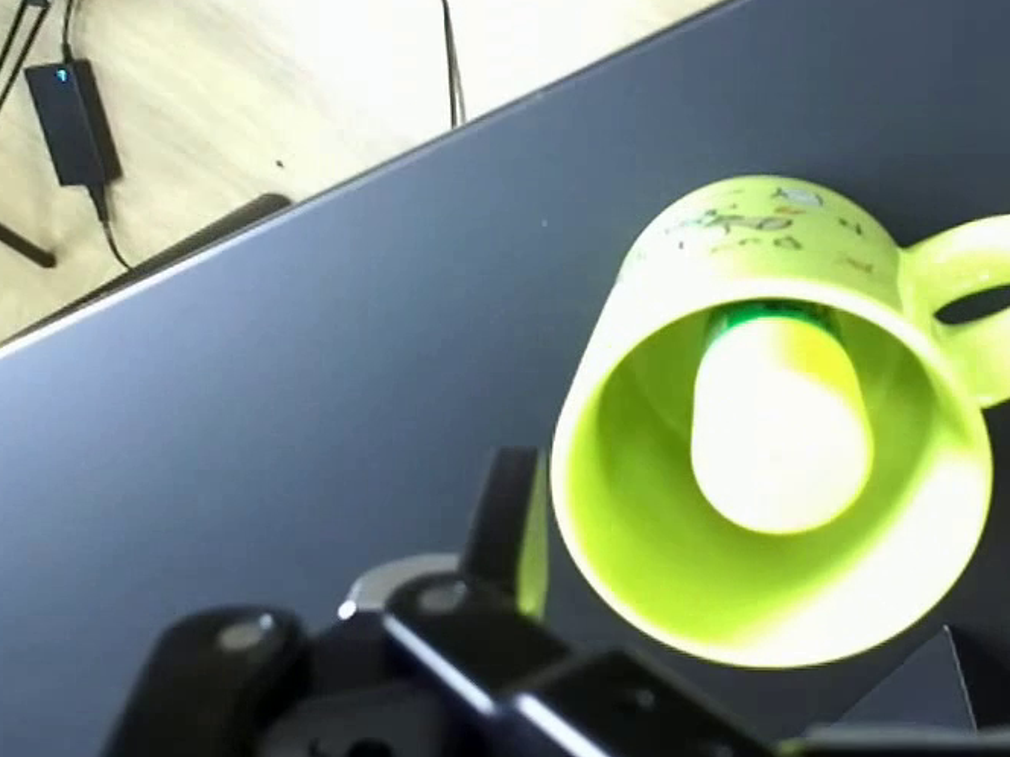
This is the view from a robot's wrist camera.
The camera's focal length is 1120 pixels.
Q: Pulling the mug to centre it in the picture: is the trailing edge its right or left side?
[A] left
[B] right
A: B
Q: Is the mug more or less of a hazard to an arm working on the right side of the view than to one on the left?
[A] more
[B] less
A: A
